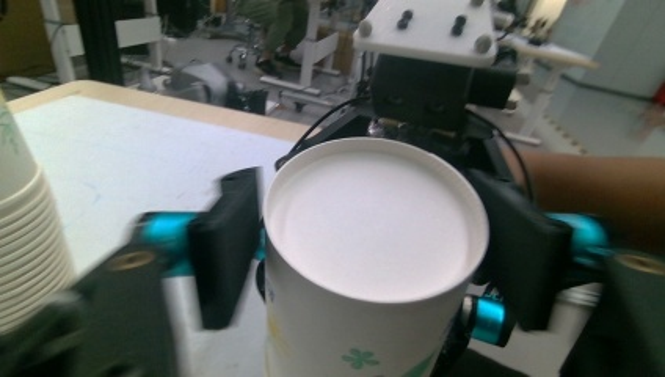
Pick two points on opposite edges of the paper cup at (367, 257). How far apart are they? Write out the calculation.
Physical size ~ 5.1 cm
Edge pixels: (267, 257), (482, 257)
Size in pixels = 482 - 267 = 215 px
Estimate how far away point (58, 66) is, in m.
1.80
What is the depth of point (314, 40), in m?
2.49
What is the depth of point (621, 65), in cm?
401.4
